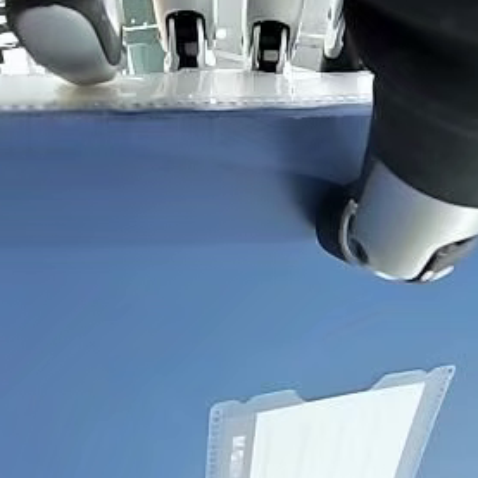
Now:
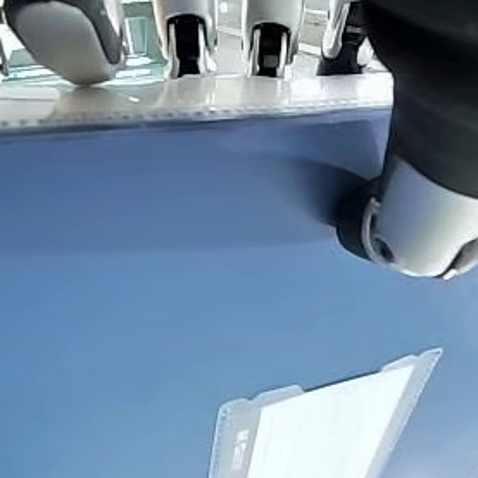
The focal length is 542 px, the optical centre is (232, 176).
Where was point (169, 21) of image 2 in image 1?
on the gripper
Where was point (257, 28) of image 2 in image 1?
on the gripper
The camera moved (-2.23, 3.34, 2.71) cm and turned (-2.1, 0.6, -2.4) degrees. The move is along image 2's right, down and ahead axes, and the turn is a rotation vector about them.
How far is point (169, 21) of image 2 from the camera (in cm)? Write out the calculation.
Match in image 1: it moves with the camera, so can't triangulate
Estimated depth ≈ 15.7 cm
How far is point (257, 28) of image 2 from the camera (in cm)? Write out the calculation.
Match in image 1: it moves with the camera, so can't triangulate
Estimated depth ≈ 14.7 cm
